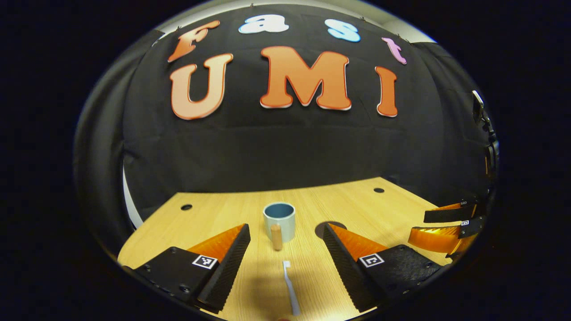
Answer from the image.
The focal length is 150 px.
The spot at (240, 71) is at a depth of 43.8 cm.
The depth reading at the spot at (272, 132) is 53.2 cm.
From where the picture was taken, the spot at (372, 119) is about 54.3 cm away.
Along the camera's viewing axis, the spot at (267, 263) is 24.1 cm out.
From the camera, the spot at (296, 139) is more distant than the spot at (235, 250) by 46.7 cm.
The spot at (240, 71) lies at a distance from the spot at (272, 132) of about 32.5 cm.
